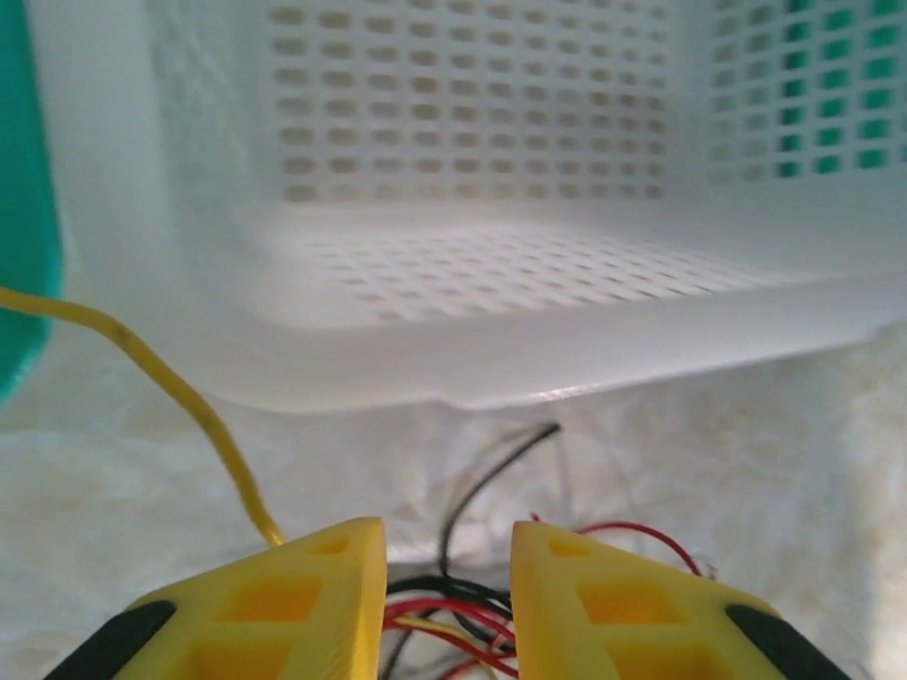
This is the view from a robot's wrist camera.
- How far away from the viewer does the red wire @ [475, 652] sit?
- Close to 23.9 cm.
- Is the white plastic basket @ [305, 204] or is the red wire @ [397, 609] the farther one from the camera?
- The red wire, I'd say.
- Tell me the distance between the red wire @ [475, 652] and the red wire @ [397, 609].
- approx 4.1 cm
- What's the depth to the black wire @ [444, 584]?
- Depth: 23.8 cm.
